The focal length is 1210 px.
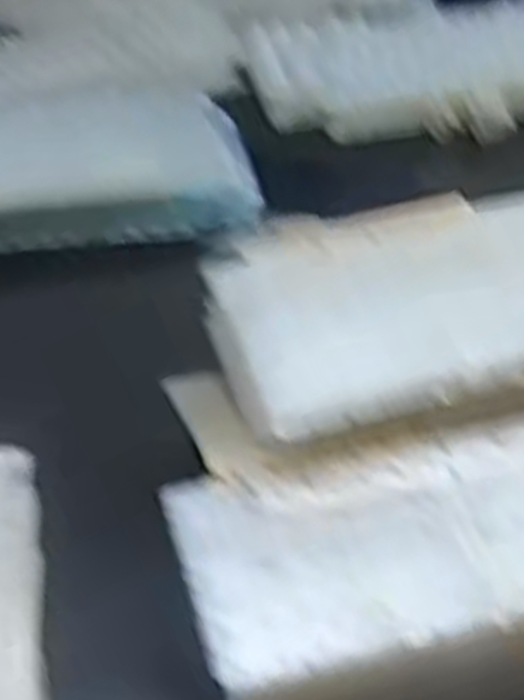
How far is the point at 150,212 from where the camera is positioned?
0.924 metres

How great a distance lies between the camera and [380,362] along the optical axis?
61.5 centimetres

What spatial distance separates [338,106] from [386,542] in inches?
20.01

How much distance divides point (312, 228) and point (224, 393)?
10.6 cm

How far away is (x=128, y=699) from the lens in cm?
72.1

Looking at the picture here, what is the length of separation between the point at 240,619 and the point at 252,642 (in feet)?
0.041

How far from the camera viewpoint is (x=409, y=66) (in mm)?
1036

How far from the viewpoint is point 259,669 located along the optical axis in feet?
1.779

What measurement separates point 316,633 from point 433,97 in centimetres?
58.3

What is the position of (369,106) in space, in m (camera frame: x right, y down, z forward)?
(0.088, -0.201, 1.002)

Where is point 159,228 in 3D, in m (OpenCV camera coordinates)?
(-0.079, -0.094, 0.931)

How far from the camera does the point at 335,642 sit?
55.4 cm

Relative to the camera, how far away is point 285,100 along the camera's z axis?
3.302ft

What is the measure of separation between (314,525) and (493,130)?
54.2 cm

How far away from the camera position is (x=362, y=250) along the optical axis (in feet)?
2.149

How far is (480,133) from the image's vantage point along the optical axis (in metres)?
1.030

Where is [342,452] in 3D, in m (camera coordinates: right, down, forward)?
(0.041, 0.053, 0.625)
